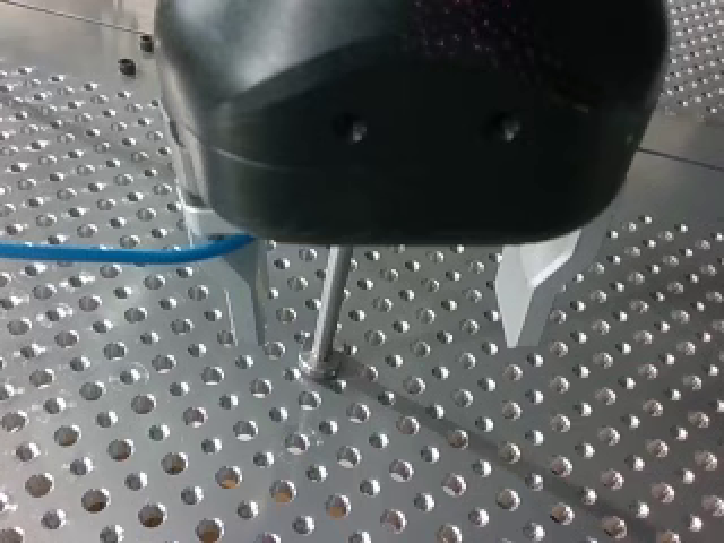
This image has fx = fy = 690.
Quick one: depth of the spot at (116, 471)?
That's 236 millimetres.
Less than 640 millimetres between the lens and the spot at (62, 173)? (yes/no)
Yes.
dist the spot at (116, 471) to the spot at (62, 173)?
About 169 millimetres, straight-line.
